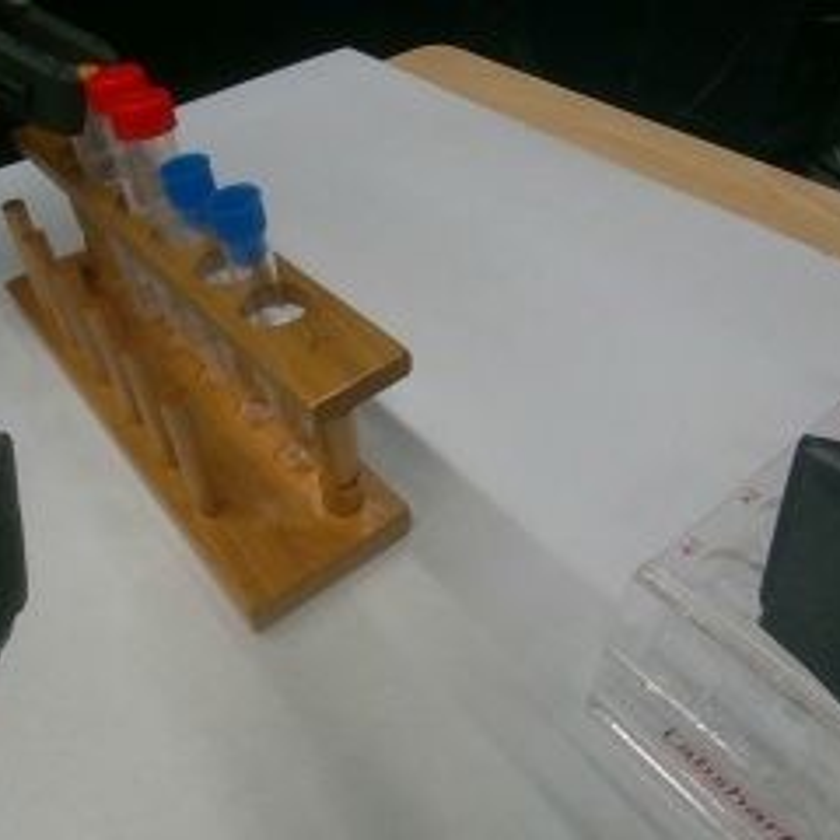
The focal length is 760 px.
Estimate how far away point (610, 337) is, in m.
0.343
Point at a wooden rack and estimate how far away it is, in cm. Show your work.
Position in the image: (225, 397)
Opposite edges: (110, 190), (374, 552)
Span in pixels = √((374 - 110)² + (552 - 190)²) = 448 px
Physical span ≈ 17.3 cm
Distance from the camera = focal length × physical span / span in pixels = 760 × 17.3 / 448 = 29.3 cm
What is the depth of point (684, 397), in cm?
31.3
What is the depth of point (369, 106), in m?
0.536
